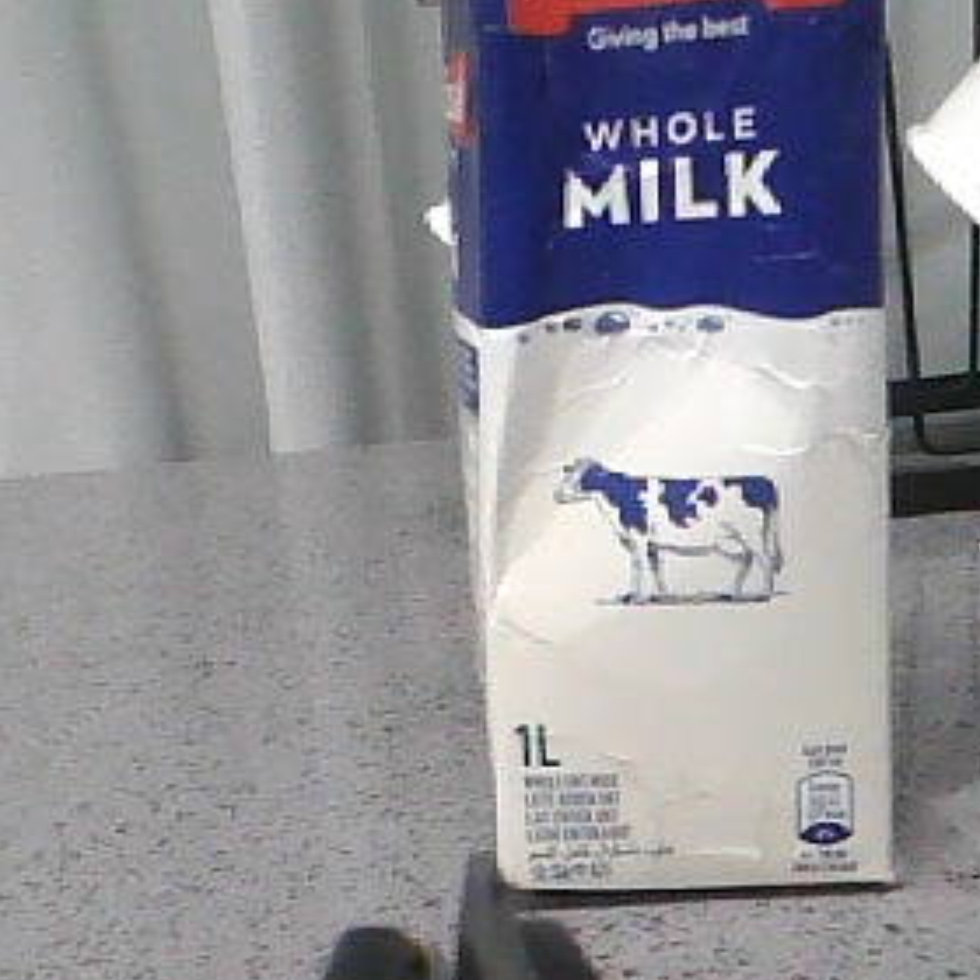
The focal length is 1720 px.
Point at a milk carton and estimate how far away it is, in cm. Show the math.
Location: (684, 411)
Edge pixels: (461, 390), (885, 388)
Span in pixels = sqrt((885 - 461)^2 + (390 - 388)^2) = 424 px
True span ≈ 7.2 cm
Distance from the camera = focal length * true span / span in pixels = 1720 * 7.2 / 424 = 29.2 cm
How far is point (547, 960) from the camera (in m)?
0.106
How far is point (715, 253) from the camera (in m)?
0.288
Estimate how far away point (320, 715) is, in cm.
44.5
